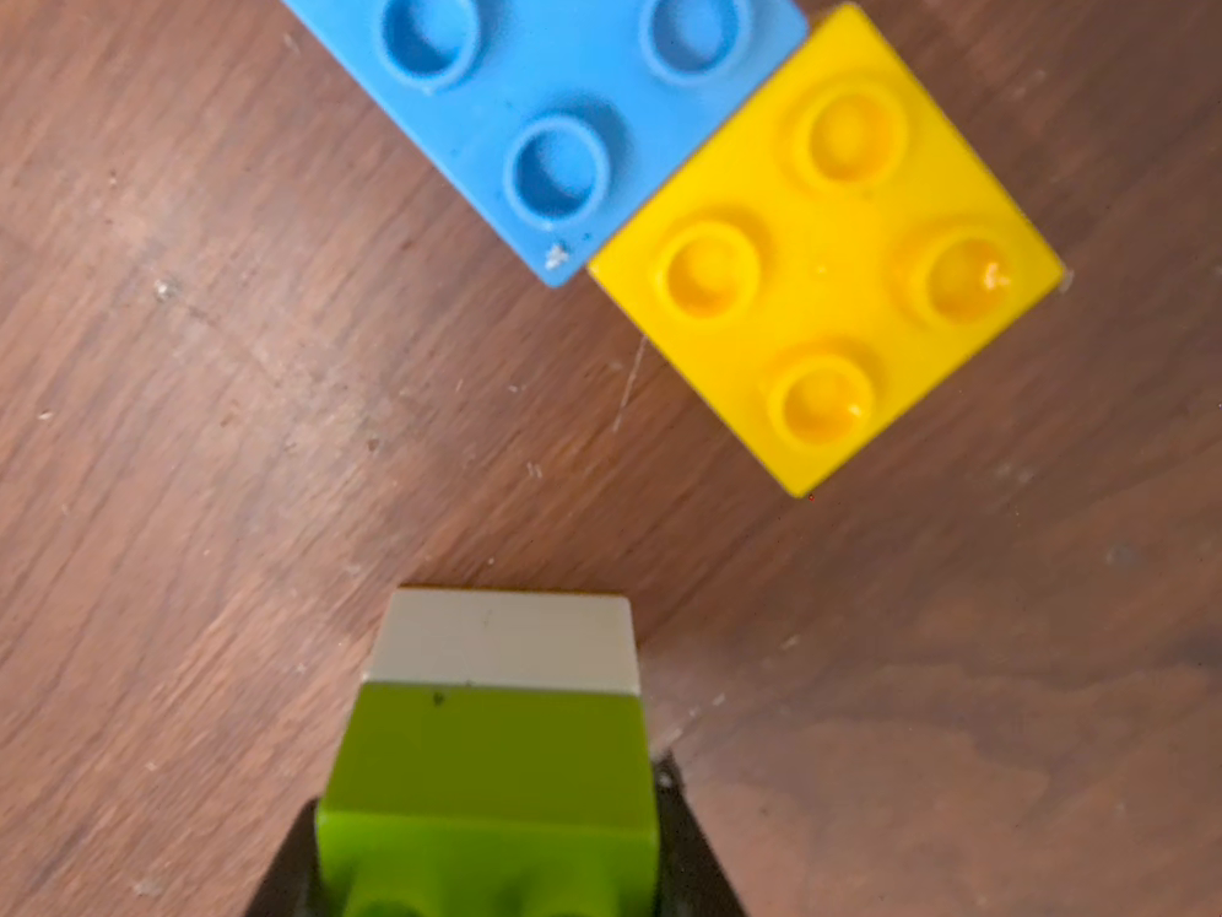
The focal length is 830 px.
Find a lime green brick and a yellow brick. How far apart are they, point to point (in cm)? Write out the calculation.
Lime green brick: pixel (486, 812), depth ~ 7.5 cm
Yellow brick: pixel (830, 259), depth ~ 7.1 cm
Offset across the image ~ 5.5 cm
Depth offset = 7.5 - 7.1 = 0.4 cm
Distance = sqrt(offset across the image**2 + depth offset**2) = sqrt(5.5**2 + 0.4**2) = 5.5 cm
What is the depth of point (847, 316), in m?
0.072
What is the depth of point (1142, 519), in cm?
9.7
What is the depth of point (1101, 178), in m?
0.087
